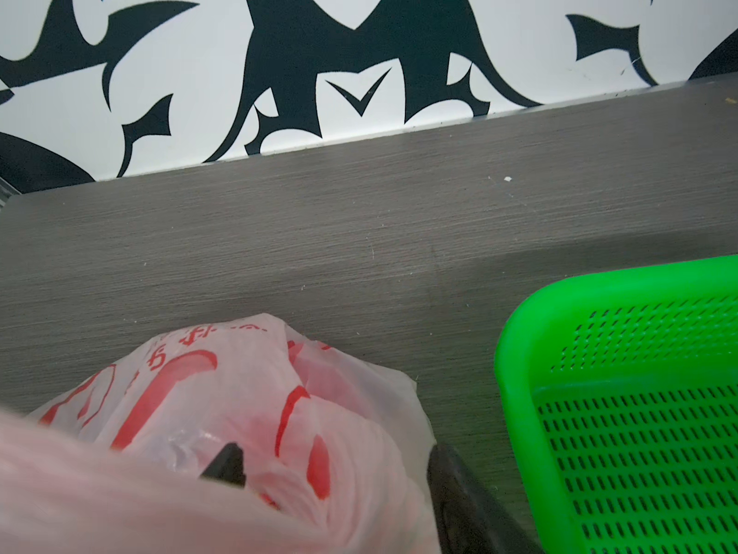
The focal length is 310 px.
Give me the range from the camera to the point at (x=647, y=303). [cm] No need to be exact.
It's roughly 19 centimetres from the lens.
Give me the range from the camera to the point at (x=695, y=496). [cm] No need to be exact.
It's roughly 22 centimetres from the lens.
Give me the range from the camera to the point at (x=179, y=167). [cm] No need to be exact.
It's roughly 46 centimetres from the lens.
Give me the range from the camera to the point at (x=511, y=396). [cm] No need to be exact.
It's roughly 16 centimetres from the lens.
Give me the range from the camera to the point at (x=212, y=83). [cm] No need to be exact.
It's roughly 39 centimetres from the lens.
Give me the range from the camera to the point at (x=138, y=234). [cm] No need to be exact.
It's roughly 39 centimetres from the lens.
